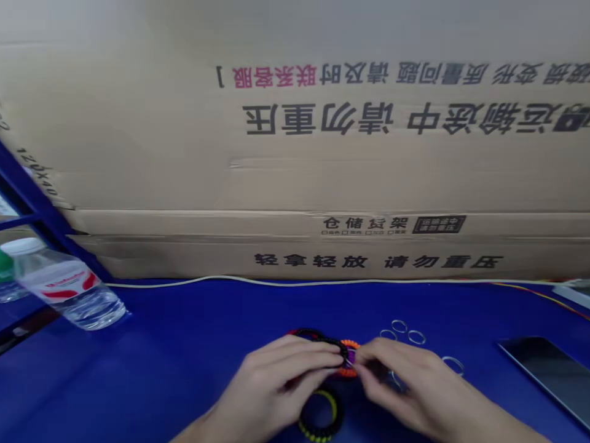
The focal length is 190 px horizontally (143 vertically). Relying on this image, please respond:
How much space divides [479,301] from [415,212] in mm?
350

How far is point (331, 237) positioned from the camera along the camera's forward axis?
13.74 inches

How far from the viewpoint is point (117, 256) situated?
0.419 metres

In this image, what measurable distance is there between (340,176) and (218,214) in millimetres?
209

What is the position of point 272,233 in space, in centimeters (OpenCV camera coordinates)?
(-4.0, 2.8, 34.7)

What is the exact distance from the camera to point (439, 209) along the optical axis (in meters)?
0.312

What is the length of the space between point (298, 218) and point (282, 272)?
0.609 ft

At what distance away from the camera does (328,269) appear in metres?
0.414

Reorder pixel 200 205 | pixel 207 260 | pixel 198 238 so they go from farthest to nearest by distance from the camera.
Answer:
pixel 207 260 → pixel 198 238 → pixel 200 205

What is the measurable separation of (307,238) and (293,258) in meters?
0.083

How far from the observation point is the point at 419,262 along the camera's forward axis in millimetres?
393

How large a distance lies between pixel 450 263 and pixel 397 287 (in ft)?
0.428

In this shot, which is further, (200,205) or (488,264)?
(488,264)

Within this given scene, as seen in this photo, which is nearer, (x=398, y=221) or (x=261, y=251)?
(x=398, y=221)

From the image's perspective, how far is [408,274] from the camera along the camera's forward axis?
0.412 m

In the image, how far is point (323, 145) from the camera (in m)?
0.260

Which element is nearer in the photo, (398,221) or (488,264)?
(398,221)

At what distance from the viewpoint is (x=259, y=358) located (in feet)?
0.640

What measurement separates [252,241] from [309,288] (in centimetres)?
20.3

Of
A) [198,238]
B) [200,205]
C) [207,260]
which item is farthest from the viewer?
[207,260]

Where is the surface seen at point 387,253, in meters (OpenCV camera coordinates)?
(0.183, 0.083, 0.376)

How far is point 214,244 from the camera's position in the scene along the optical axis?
0.375 meters

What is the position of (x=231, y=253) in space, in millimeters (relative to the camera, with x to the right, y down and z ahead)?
(-129, 86, 399)
